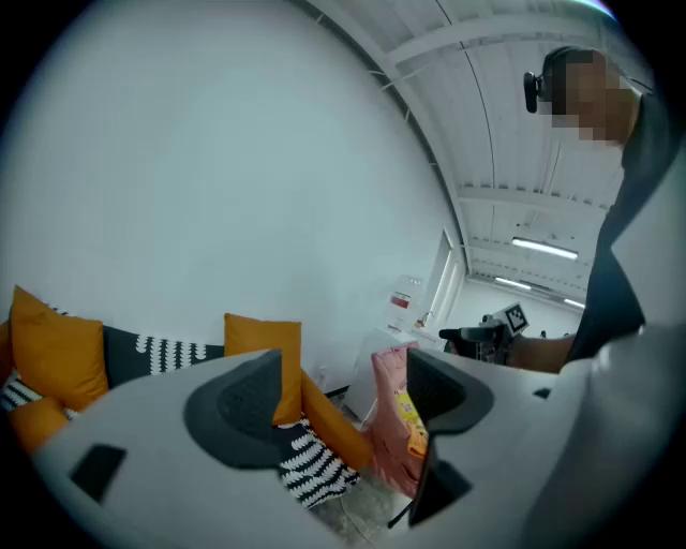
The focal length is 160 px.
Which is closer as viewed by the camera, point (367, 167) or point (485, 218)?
point (367, 167)

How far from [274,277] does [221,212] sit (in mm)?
368

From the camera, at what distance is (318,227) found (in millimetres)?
843

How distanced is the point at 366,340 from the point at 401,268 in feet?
2.502

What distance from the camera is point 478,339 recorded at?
0.867ft

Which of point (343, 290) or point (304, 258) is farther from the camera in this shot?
point (343, 290)

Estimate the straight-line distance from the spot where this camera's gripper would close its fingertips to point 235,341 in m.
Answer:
0.694

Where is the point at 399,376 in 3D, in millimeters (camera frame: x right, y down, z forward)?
(311, 586, 797)

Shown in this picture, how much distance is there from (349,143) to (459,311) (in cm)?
587.8

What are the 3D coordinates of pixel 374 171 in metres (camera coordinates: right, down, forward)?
(0.213, -0.717, 1.013)

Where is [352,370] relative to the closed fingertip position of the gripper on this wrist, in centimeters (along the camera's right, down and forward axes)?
(6.8, 87.3, 129.3)

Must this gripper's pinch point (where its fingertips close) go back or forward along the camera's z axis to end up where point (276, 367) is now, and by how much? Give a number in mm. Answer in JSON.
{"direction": "back", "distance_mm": 30}

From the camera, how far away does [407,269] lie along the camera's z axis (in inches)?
64.50

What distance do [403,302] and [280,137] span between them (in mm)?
1273

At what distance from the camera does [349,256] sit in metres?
1.039

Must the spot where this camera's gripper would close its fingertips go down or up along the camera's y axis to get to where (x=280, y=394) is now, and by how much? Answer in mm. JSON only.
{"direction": "down", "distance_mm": 22}

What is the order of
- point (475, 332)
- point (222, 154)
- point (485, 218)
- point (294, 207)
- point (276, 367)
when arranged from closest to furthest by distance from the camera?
point (276, 367) → point (475, 332) → point (222, 154) → point (294, 207) → point (485, 218)

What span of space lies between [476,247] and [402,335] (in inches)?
131.62

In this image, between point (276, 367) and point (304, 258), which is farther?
point (304, 258)

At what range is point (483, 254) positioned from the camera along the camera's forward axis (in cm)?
364.4

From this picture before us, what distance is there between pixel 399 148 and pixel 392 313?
1389 mm

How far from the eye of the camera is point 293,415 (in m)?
0.599

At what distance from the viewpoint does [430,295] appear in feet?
9.006

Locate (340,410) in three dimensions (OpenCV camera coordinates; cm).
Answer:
(-3.4, 120.8, 117.6)

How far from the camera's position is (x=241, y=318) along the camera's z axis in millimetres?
641

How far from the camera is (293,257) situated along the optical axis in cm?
78.3

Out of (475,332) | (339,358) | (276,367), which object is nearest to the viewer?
(276,367)
